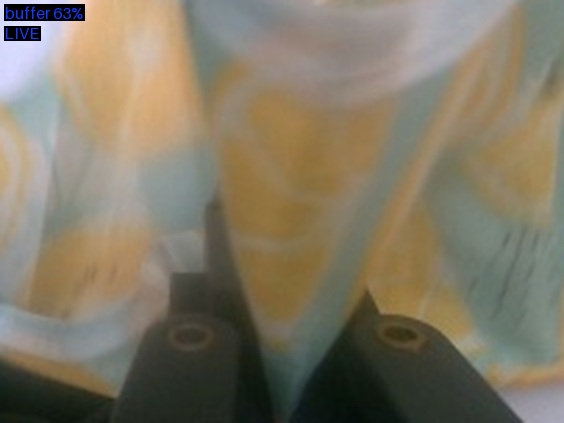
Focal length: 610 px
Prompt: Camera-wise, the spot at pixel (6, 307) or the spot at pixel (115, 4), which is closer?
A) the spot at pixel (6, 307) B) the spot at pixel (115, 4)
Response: A) the spot at pixel (6, 307)

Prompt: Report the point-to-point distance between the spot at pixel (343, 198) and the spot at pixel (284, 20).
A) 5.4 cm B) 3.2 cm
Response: A) 5.4 cm

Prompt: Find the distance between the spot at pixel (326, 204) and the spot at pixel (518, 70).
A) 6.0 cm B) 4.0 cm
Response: A) 6.0 cm

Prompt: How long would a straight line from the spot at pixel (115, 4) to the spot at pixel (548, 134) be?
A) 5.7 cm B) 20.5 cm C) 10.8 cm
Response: C) 10.8 cm

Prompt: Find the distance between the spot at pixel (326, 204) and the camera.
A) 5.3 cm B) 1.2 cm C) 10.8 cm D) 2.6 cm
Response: C) 10.8 cm

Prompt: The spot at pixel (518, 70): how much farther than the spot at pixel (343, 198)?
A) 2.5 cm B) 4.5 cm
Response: A) 2.5 cm

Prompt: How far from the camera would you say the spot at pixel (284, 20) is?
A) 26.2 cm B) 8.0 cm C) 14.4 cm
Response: C) 14.4 cm

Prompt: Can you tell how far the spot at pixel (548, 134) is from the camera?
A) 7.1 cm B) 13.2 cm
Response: B) 13.2 cm

